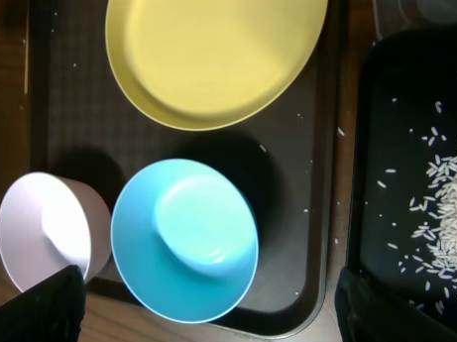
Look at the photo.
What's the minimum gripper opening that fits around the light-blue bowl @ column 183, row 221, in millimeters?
About 116 mm.
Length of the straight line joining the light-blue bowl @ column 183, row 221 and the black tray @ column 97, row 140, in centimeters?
About 12.2 cm.
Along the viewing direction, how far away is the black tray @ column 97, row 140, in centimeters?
About 31.9 cm.
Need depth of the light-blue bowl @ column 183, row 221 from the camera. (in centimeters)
About 28.1 cm.
